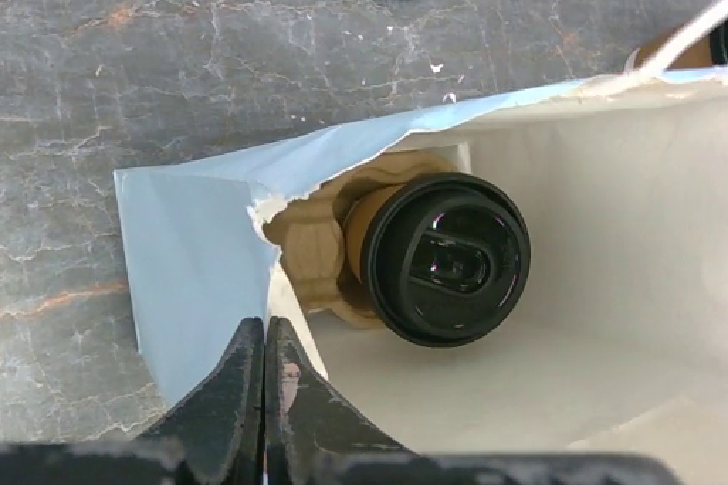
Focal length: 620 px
The real width of the black sip lid near (446, 260) is roughly 8.5cm.
The camera sees the black sip lid near (446, 260) at a depth of 29.5cm.
